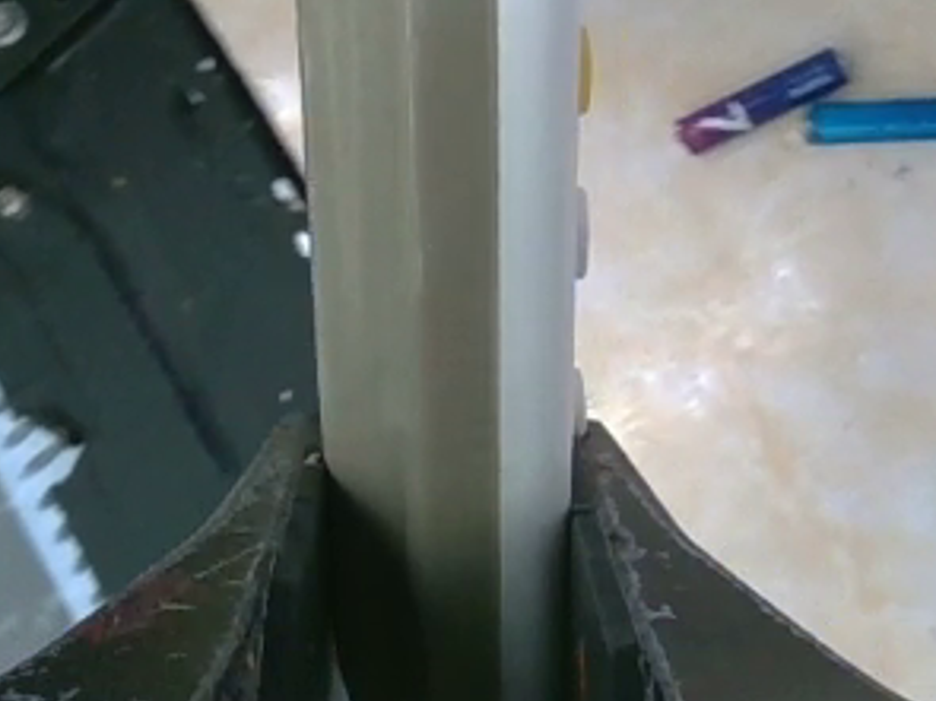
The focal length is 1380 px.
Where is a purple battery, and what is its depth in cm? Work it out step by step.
Position in the image: (807, 77)
Opposite edges: (679, 141), (842, 64)
Size in the image = sqrt((842 - 679)^2 + (141 - 64)^2) = 180 px
True size: about 4.4 cm
Depth = focal length * true size / size in the image = 1380 * 4.4 / 180 = 33.7 cm
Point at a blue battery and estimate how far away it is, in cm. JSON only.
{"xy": [928, 118], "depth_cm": 32.4}
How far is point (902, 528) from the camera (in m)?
0.330
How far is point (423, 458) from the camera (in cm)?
11.0
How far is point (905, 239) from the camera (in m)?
0.332
